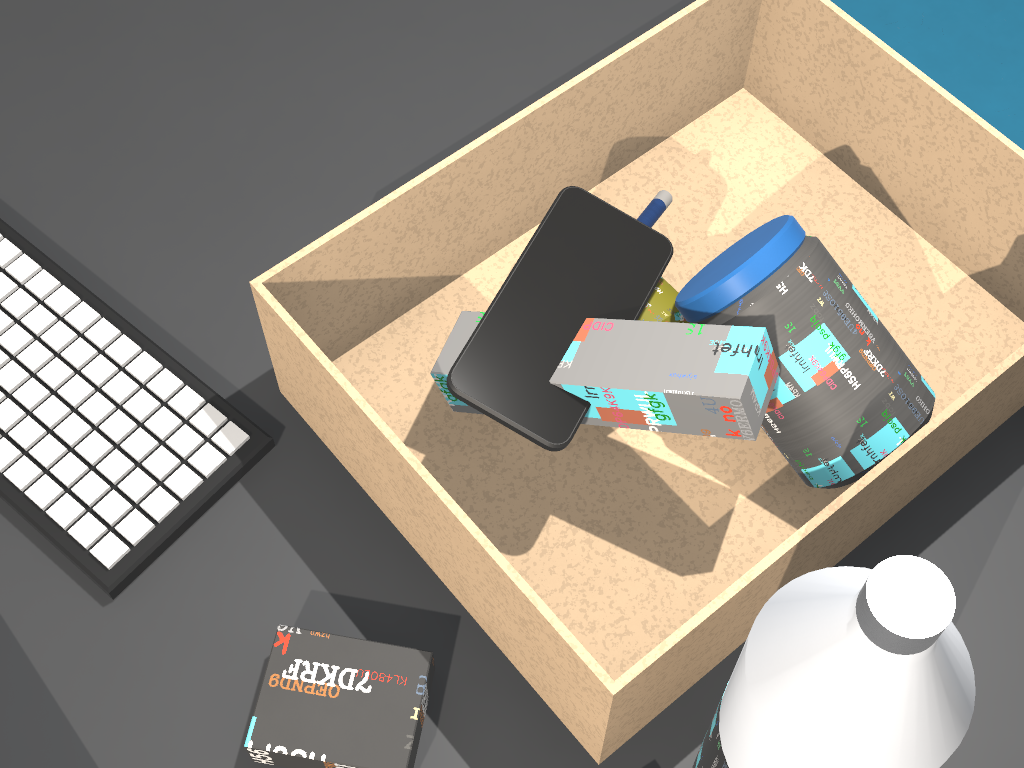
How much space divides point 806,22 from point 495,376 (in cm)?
33.3

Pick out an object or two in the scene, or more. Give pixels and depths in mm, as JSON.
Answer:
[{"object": "jar", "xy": [818, 353], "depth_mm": 752}, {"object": "box", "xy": [339, 702], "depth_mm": 738}]

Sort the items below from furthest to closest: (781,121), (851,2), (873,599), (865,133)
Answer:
1. (851,2)
2. (781,121)
3. (865,133)
4. (873,599)

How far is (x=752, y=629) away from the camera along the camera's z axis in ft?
1.789

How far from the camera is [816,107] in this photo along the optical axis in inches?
36.88

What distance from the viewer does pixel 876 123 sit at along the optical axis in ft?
2.942

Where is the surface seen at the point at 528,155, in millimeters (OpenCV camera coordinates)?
(10, -140, 859)

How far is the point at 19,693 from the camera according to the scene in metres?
0.770

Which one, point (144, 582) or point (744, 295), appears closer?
point (744, 295)

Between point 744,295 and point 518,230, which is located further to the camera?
point 518,230

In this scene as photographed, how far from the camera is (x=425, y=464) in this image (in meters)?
0.839

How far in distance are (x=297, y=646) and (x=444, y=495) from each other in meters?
0.130

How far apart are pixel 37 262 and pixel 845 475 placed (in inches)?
20.57

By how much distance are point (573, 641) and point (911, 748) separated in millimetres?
193

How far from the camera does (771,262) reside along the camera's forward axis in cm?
75.0

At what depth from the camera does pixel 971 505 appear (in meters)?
0.830

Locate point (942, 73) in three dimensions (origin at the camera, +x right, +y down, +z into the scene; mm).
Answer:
(604, -436, 1960)

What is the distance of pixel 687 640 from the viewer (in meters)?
0.674
